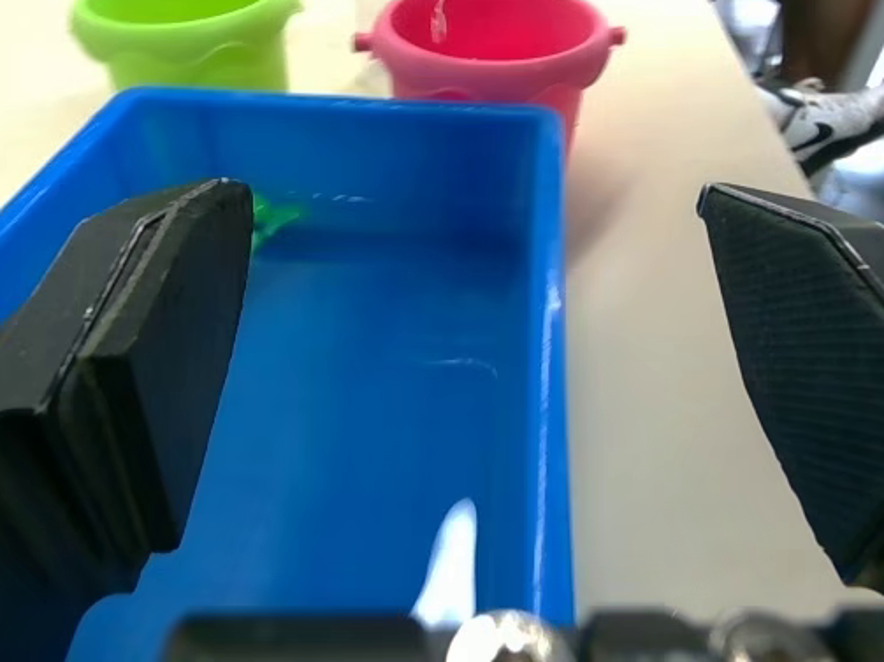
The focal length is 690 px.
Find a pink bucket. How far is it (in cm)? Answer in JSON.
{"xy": [522, 43], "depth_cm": 36.8}
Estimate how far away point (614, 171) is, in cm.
39.3
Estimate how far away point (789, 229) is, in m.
0.078
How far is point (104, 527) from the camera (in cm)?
6.2
